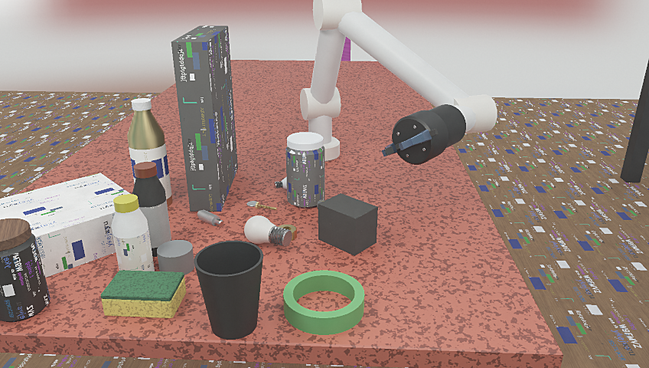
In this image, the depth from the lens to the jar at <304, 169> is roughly 0.875 m.
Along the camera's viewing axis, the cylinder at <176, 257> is 0.702 m out.
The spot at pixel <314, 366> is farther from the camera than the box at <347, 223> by 1.006 m.
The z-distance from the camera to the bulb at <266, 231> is 0.771 m.
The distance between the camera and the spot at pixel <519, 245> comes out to 2.498 m.
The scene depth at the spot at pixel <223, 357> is 0.604 m.
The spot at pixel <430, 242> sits 0.802 m from the camera.
